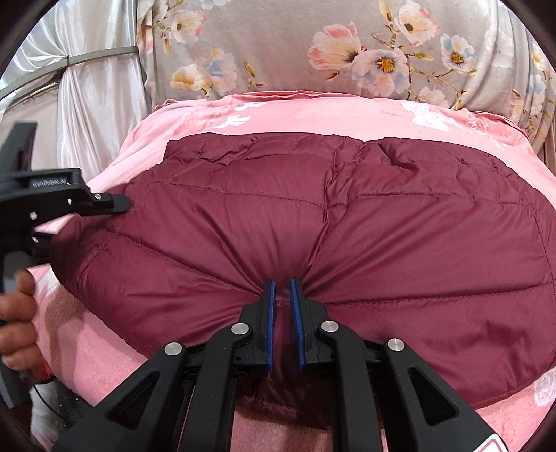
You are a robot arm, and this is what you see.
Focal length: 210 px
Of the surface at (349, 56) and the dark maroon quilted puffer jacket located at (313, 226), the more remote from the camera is the surface at (349, 56).
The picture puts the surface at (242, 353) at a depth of 6.5 cm.
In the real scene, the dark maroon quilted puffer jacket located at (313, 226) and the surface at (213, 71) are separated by 85.9 cm, point to point.
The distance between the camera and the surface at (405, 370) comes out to 4.9 cm.
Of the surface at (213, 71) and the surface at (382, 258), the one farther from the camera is the surface at (213, 71).
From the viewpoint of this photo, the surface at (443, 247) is 10.2 cm away.
